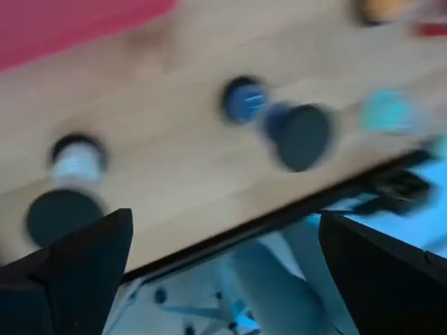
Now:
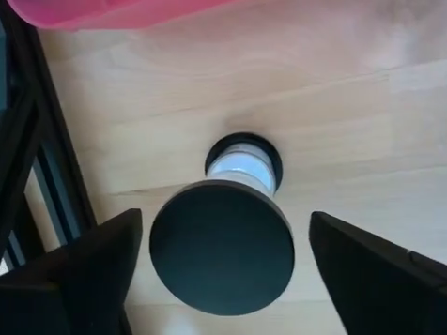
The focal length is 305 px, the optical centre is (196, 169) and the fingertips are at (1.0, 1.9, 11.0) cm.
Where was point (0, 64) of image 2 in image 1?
out of view
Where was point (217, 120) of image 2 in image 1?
[49, 129]
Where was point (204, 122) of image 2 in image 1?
[40, 133]
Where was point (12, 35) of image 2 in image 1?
out of view
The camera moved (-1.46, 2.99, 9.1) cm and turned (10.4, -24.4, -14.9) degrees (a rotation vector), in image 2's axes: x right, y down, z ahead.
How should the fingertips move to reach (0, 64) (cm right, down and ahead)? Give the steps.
Same point in image 1: out of view, so can't triangulate
Estimated depth ≈ 17.1 cm
Right of the camera ≈ -11.1 cm
Down from the camera ≈ -6.0 cm
From the fingertips = (right, down, depth) − fingertips = (-11.1, -6.0, 17.1) − (1.0, 1.9, 11.0) = (-12.1, -7.9, 6.1) cm
Would closing now pinch that exact spot? no
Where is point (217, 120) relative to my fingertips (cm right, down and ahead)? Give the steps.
Same point in image 1: (49, 129)
Lens distortion: small
With the camera's turn undone = (49, 129) rotated by (-10.4, 24.4, 14.9) degrees = (195, 169)
Disparity in y = 169 − 120 = 49 px
Pixels from centre = 169 − 169 = 0 px
Depth = (focal length × move down − pixels from centre × move ahead) / disparity = (305 × 2.99 − 0 × 9.1) / 49 = (911.95 − 0) / 49 = 911.95 / 49 = 18.6 cm
Right of the camera = (x − centre x) × depth / focal length = (217 − 196) × 18.6 / 305 = 1.3 cm
Down from the camera = (y − centre y) × depth / focal length = (120 − 169) × 18.6 / 305 = -3.0 cm
From the fingertips = (right, down, depth) − fingertips = (1.3, -3.0, 18.6) − (1.0, 1.9, 11.0) = (0.3, -4.9, 7.6) cm
Would closing now pinch that exact spot? no
